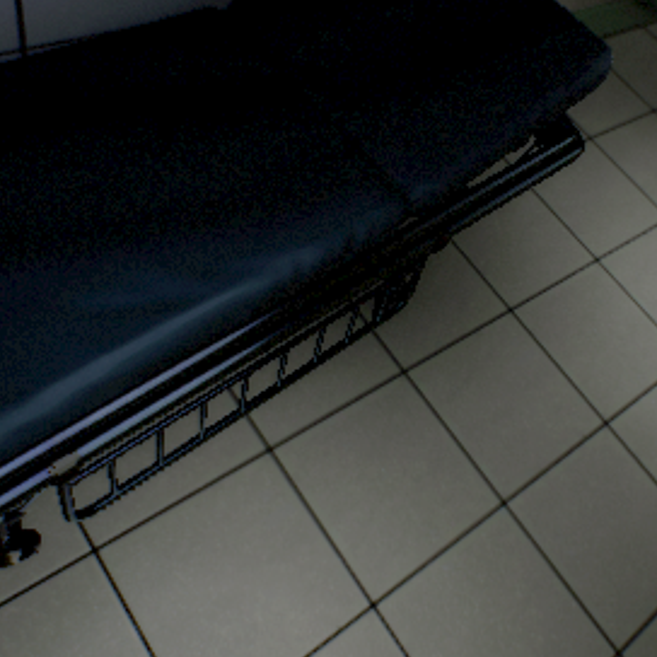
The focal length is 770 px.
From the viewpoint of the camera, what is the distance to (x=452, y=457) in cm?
234

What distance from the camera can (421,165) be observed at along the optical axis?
1.76m

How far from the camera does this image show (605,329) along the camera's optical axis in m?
2.73

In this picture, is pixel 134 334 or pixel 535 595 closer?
pixel 134 334

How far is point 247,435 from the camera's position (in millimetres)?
2243

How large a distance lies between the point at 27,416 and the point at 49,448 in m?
0.10

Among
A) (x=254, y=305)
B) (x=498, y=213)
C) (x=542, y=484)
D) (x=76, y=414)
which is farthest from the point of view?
(x=498, y=213)

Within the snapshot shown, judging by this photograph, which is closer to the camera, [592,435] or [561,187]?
[592,435]

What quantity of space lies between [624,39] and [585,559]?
2.77 meters

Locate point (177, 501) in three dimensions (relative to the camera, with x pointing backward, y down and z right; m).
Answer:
(-2.11, 0.44, -0.38)

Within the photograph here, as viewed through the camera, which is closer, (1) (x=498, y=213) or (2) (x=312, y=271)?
(2) (x=312, y=271)

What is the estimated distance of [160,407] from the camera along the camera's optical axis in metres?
1.54

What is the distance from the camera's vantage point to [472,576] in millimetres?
2165

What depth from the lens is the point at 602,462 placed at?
2.44m

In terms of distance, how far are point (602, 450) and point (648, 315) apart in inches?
25.6

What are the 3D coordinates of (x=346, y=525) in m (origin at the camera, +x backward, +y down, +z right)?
(-2.17, 0.53, 0.06)

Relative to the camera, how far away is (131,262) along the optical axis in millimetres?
1490

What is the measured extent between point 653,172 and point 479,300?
1241mm

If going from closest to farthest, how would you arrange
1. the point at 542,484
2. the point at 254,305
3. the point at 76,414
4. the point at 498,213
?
the point at 76,414, the point at 254,305, the point at 542,484, the point at 498,213

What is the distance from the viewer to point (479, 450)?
2.37 meters

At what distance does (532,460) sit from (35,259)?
1.59 meters

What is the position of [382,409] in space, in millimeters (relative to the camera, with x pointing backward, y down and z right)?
(-2373, 238, 178)

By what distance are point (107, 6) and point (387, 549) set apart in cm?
160
